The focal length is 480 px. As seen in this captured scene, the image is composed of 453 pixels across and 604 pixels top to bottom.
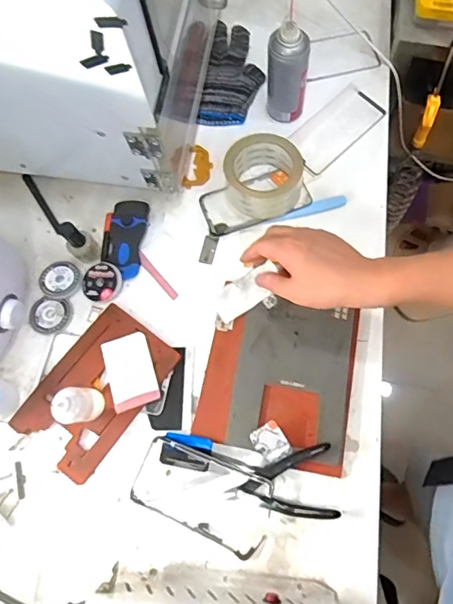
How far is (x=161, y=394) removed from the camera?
22.62 inches

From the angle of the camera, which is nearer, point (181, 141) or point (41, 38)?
point (41, 38)

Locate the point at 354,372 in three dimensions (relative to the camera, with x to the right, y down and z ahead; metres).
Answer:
(0.151, 0.081, 0.567)

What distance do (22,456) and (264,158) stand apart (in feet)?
1.475

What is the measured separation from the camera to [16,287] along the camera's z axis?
1.894ft

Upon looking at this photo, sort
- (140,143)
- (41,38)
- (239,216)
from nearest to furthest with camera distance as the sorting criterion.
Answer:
(41,38), (140,143), (239,216)

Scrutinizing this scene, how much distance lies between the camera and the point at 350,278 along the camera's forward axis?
44.3 centimetres

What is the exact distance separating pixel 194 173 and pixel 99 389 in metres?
0.294

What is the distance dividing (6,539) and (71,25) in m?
0.493

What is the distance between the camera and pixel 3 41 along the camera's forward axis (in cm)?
39.0

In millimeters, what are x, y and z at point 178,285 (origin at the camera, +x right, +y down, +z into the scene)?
(-59, -23, 610)

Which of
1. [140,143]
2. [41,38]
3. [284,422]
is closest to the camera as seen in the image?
[41,38]

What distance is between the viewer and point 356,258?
0.450 meters

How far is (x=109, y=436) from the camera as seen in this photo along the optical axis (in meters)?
0.569

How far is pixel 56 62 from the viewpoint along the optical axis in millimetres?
403

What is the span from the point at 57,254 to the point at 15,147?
13.9 cm

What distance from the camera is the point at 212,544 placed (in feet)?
1.777

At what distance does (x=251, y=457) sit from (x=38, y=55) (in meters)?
0.443

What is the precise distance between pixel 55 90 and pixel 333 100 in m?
0.393

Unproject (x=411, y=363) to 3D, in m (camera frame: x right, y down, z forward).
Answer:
(0.472, 0.153, 1.212)

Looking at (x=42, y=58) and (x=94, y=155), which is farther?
(x=94, y=155)

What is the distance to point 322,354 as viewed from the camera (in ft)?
1.851

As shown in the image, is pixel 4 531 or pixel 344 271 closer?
pixel 344 271
